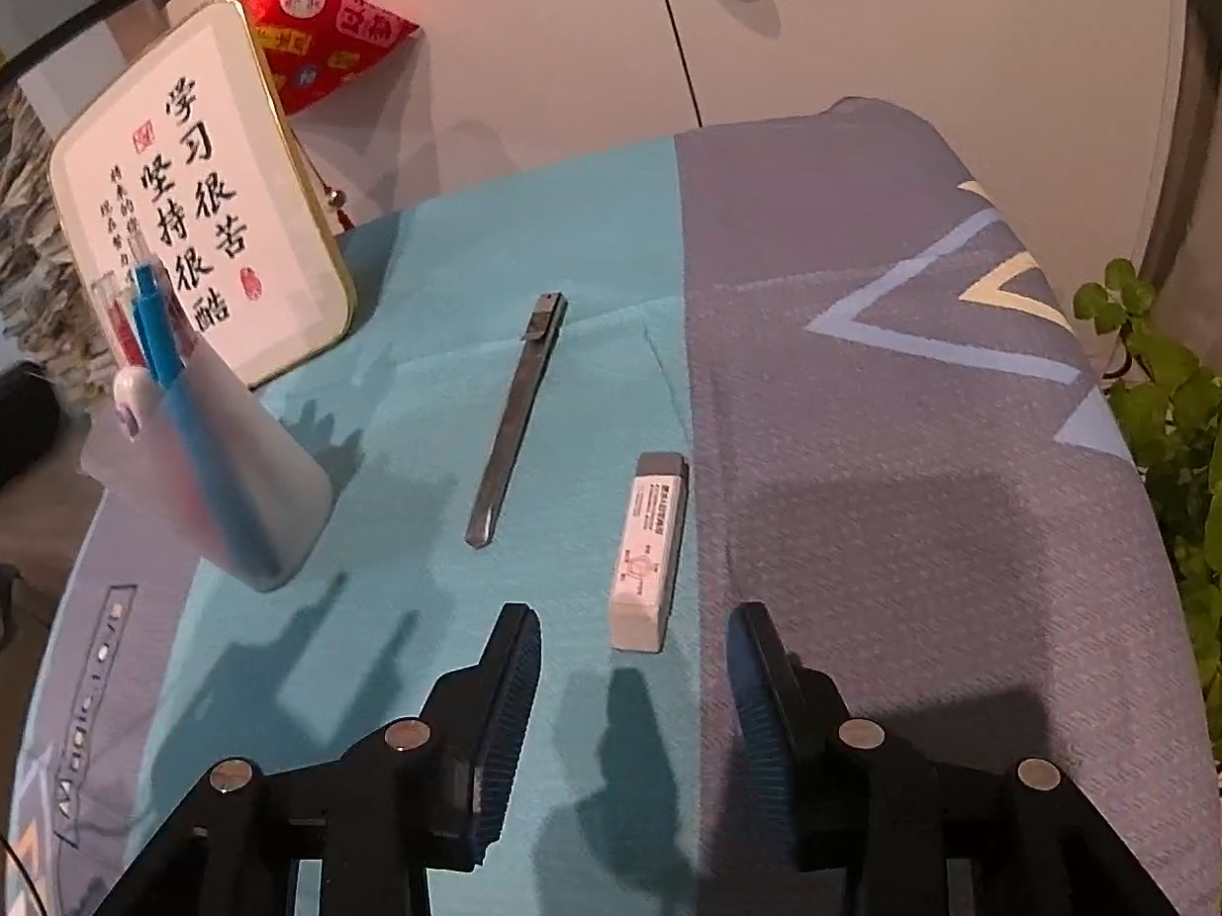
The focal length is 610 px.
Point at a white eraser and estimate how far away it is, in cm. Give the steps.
Location: (649, 551)
Edge pixels: (618, 547), (679, 556)
Size in pixels = sqrt((679 - 618)^2 + (556 - 547)^2) = 62 px
Physical size ≈ 1.9 cm
Distance from the camera = focal length * physical size / size in pixels = 610 * 1.9 / 62 = 18.7 cm
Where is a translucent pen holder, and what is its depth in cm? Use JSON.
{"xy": [219, 470], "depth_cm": 18.7}
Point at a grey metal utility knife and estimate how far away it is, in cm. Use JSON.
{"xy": [516, 420], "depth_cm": 23.9}
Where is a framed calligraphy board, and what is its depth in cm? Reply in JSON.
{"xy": [197, 203], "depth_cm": 26.8}
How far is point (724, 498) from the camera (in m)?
0.195
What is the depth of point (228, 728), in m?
0.190
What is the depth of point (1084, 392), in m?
0.175
